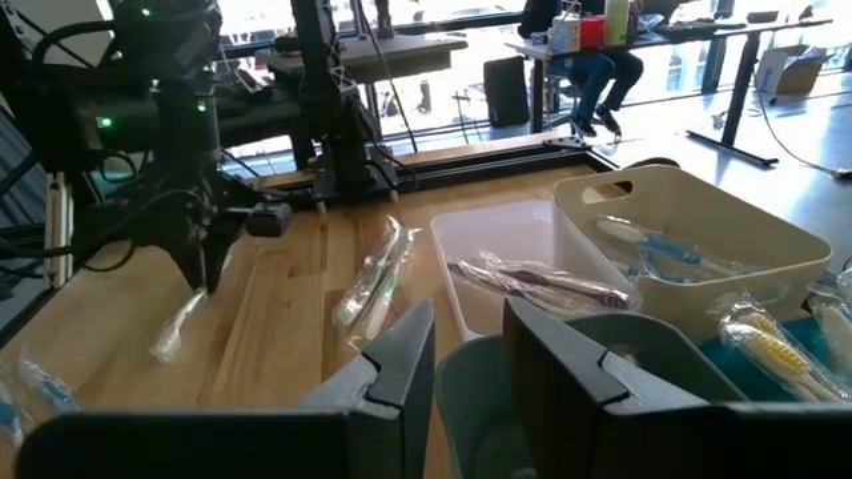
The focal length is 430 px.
| the bins at (534, 272) depth from viewpoint (mm) | 387 |
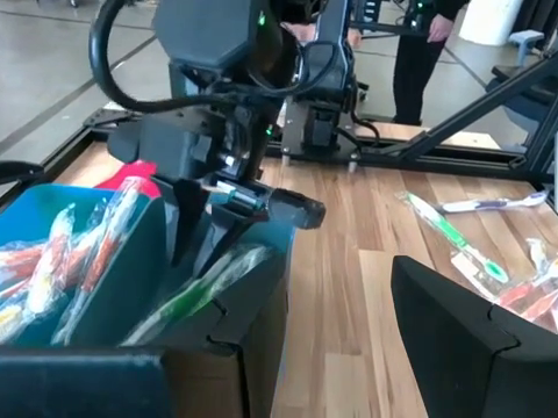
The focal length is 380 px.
| the blue bin at (2, 222) depth from viewpoint (mm) | 348 |
